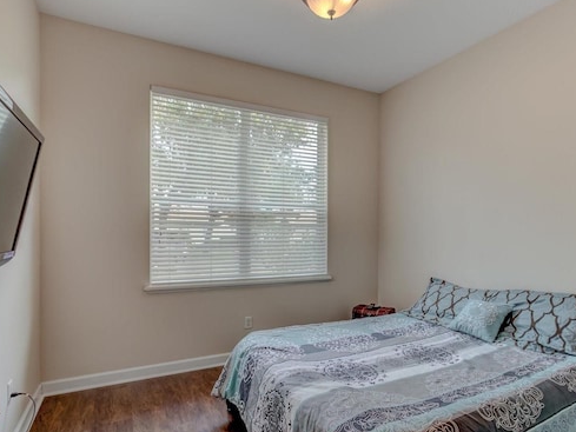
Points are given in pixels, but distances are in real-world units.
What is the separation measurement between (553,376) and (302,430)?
140cm

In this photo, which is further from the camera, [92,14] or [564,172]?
[92,14]

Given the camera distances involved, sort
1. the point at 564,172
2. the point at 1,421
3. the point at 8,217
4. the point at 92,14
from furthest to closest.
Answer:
the point at 92,14 → the point at 564,172 → the point at 1,421 → the point at 8,217

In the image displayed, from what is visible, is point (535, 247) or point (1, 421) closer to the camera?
point (1, 421)

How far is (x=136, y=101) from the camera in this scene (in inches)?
124

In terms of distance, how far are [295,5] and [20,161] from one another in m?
2.05

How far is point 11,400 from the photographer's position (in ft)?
6.81

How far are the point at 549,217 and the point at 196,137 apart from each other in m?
2.97

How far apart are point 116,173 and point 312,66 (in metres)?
2.10

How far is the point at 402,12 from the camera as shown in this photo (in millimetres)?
2664

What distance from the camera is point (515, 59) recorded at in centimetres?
276

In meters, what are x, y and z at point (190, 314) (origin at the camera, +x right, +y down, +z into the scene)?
(-0.89, 0.91, 3.28)

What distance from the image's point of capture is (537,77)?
259 centimetres

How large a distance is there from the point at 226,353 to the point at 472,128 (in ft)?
10.1

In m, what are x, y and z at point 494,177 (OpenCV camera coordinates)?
(1.74, -0.33, 2.89)

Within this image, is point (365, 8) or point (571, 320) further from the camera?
point (365, 8)

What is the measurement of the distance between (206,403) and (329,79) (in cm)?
332

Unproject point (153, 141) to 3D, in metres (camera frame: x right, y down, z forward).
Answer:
(-1.16, -0.64, 3.20)

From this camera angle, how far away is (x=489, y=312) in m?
2.46

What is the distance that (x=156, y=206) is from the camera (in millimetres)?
3184

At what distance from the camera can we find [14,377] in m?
2.16

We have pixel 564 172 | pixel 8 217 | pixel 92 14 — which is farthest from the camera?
pixel 92 14

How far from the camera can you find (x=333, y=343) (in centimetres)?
235
